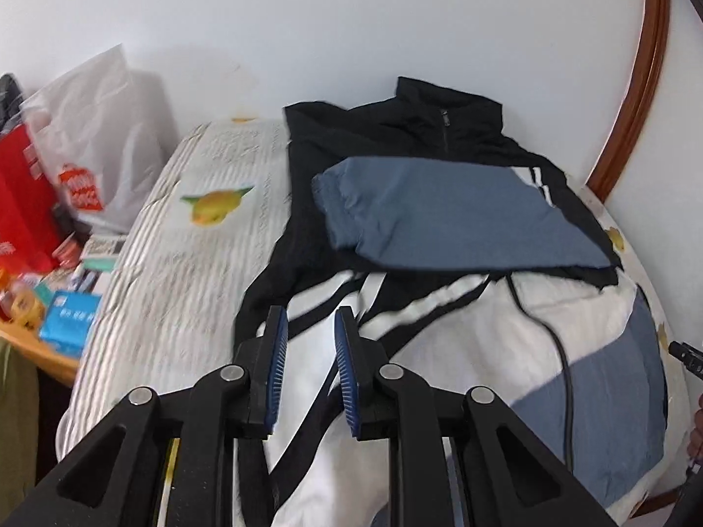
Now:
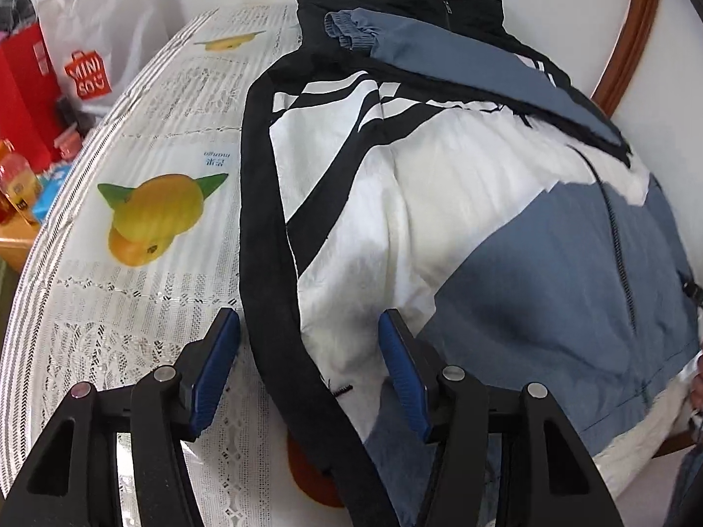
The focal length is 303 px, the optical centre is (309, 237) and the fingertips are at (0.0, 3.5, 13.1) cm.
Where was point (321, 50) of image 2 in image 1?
[304, 253]
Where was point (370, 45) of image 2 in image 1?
[355, 242]
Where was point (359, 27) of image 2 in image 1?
[347, 207]
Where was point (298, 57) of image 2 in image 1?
[278, 273]
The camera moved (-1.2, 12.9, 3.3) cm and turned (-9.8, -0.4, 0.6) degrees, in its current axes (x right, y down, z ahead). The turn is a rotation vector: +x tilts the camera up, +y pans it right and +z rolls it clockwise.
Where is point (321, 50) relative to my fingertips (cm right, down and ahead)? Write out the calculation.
Match in image 1: (304, 253)
Lens distortion: too large to triangulate
Depth by eye ≈ 21.7 cm
Right of the camera ≈ 1.0 cm
Down from the camera ≈ -15.6 cm
From the fingertips = (right, down, depth) - fingertips = (1.0, -15.6, 21.7) - (0.0, 3.5, 13.1) = (1.0, -19.1, 8.6) cm
Would the fingertips close on that exact spot? no
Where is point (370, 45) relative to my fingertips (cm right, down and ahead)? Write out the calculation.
Match in image 1: (355, 242)
Lens distortion: too large to triangulate
Depth by eye ≈ 22.6 cm
Right of the camera ≈ 5.4 cm
Down from the camera ≈ -17.2 cm
From the fingertips = (right, down, depth) - fingertips = (5.4, -17.2, 22.6) - (0.0, 3.5, 13.1) = (5.4, -20.7, 9.5) cm
Would the fingertips close on that exact spot? no
